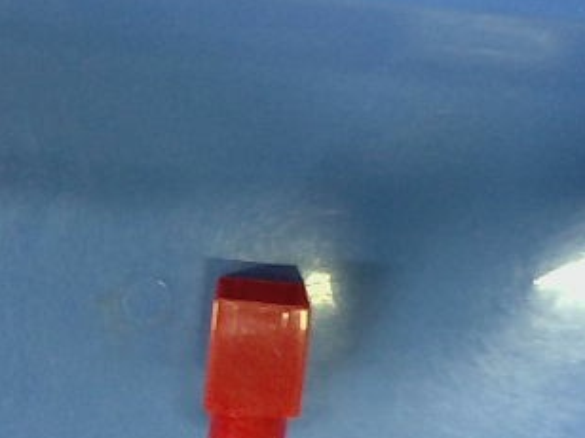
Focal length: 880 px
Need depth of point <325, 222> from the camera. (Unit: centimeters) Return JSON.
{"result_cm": 30.8}
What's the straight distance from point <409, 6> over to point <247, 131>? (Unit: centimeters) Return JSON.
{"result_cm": 7.0}
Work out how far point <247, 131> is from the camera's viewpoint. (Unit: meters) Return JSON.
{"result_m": 0.302}
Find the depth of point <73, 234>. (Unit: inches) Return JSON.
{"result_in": 12.0}
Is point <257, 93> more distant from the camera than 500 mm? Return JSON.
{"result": false}
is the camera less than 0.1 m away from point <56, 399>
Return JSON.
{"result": false}
